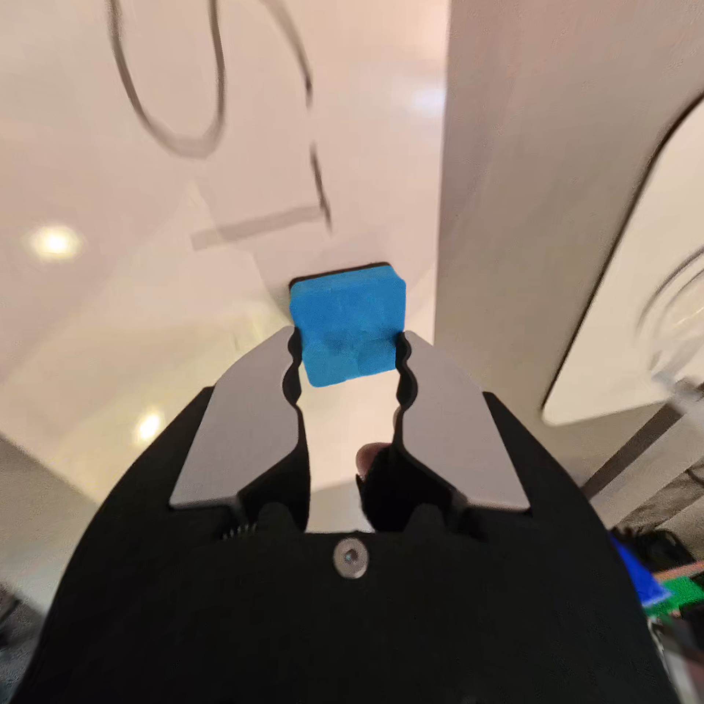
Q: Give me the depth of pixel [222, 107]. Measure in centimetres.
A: Roughly 9.7 cm from the viewpoint.
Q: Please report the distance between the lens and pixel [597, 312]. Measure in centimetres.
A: Depth: 18.7 cm.
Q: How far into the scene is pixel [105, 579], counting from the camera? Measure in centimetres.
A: The depth is 5.0 cm.
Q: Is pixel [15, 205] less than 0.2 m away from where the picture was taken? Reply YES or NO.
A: YES
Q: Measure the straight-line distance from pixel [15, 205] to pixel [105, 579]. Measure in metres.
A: They're about 0.123 m apart.
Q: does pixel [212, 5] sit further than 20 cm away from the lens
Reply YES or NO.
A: NO
